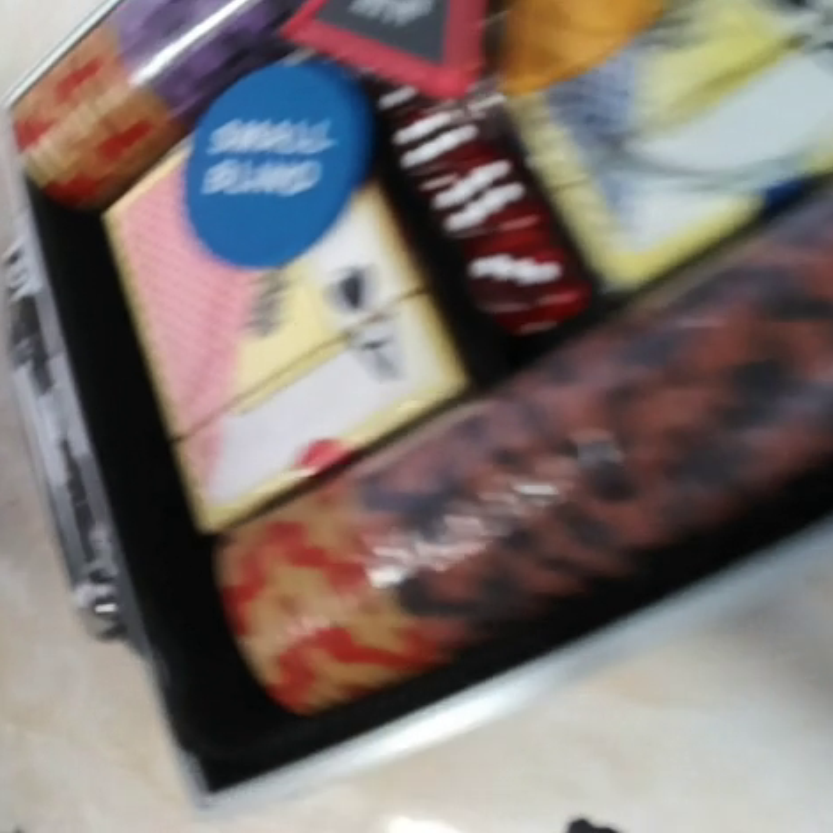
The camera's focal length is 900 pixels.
Of the red-edged triangle marker at (413, 34) and the blue round button, the one with the larger depth is the blue round button.
The span of the blue round button from edge to edge is five centimetres.
Between the blue round button at (284, 142) and the red-edged triangle marker at (413, 34), the distance is four centimetres.
